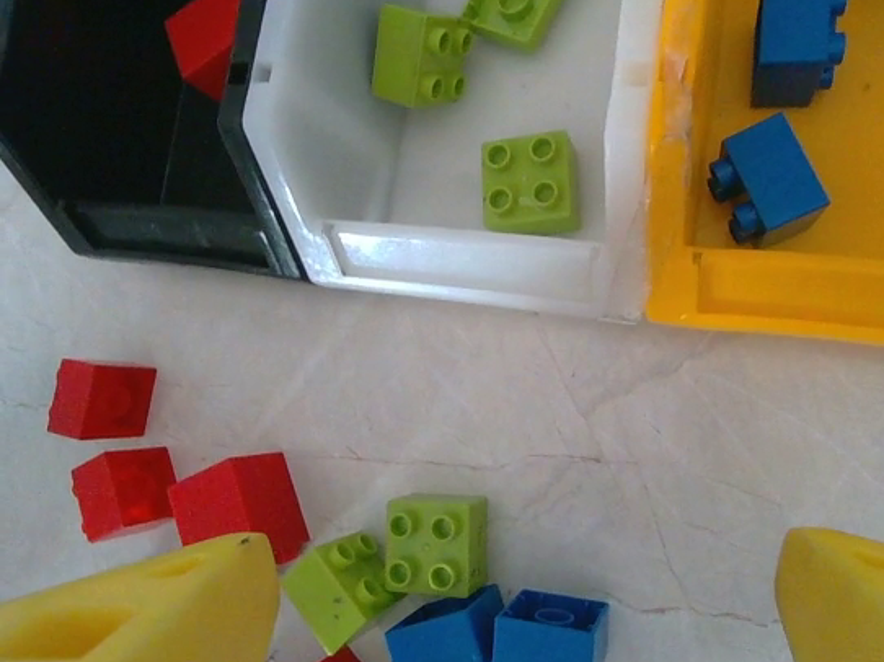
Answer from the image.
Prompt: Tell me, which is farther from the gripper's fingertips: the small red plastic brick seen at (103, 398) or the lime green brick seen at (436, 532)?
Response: small red plastic brick

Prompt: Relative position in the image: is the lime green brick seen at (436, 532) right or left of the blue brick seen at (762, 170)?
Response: left

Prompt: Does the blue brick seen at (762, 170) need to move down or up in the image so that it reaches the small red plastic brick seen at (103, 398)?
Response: down

